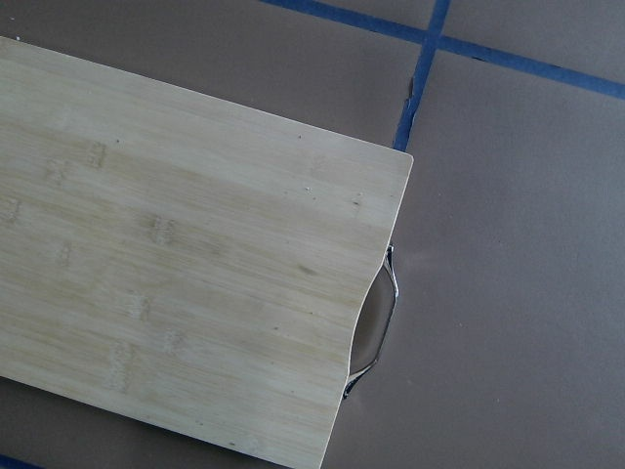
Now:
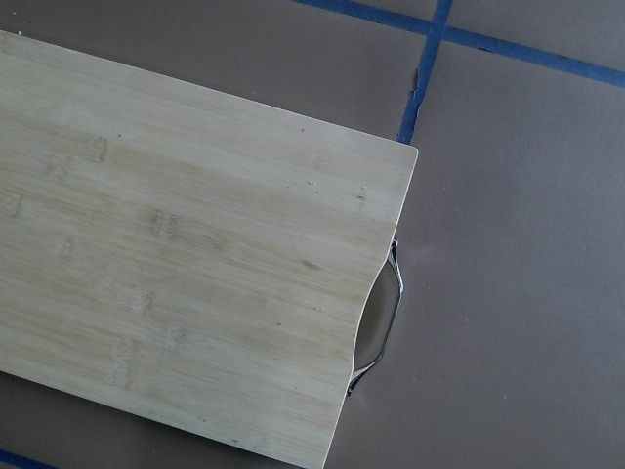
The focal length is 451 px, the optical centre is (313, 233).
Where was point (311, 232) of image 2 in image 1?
[307, 237]
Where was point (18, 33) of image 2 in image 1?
[16, 39]
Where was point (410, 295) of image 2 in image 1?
[405, 300]
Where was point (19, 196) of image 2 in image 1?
[17, 201]
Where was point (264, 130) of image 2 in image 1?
[261, 137]
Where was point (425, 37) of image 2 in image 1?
[420, 46]
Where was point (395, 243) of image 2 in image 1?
[390, 249]
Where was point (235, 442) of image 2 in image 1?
[232, 445]
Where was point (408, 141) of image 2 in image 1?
[404, 148]
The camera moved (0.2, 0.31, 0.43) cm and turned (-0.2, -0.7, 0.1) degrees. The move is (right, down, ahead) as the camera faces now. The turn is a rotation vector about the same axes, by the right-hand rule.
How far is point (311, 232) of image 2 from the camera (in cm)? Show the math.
Match in image 1: (307, 237)
Lens distortion: small
Corrected for the turn = (307, 237) rotated by (0.2, 0.7, -0.1) degrees = (313, 235)
Shift in y = 235 - 232 = 3 px, too small to triangulate
Estimated depth ≈ 32.1 cm
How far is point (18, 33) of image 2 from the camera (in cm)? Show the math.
Match in image 1: (16, 39)
Lens distortion: small
Corrected for the turn = (16, 39) rotated by (0.2, 0.7, -0.1) degrees = (23, 39)
Shift in y = 39 - 33 = 6 px, too small to triangulate
Estimated depth ≈ 34.0 cm
